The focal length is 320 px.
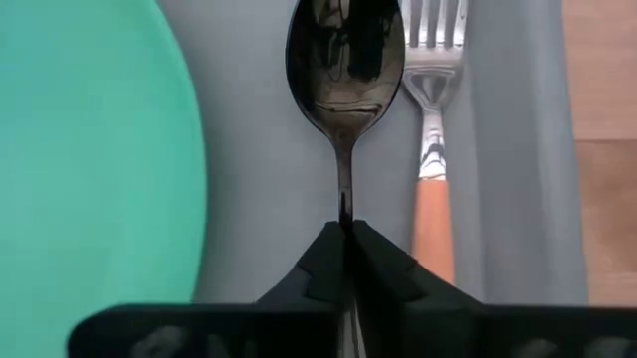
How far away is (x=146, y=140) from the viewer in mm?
115

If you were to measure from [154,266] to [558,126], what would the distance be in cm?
13.7

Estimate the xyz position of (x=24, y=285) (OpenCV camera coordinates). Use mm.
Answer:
(-109, 40, 119)

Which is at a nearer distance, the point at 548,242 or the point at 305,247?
the point at 548,242

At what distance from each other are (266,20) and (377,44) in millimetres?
52

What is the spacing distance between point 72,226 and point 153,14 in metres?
0.083

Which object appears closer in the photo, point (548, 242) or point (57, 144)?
point (548, 242)

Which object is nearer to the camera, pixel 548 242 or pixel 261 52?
pixel 548 242

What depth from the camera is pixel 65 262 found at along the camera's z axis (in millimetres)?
119

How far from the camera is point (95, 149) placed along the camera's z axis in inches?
4.75

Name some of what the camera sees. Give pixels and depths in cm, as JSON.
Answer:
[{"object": "fork", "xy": [435, 149], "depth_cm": 11.6}, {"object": "dark spoon", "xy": [345, 60], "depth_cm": 10.3}]

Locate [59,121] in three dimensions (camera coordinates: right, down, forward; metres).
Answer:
(-0.099, -0.021, 0.123)

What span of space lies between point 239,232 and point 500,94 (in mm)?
107

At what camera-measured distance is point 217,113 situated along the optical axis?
12.8cm

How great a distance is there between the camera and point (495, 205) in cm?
11.3

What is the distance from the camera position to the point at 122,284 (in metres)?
0.113

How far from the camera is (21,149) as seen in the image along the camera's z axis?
124 millimetres

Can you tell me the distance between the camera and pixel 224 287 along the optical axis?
123 millimetres
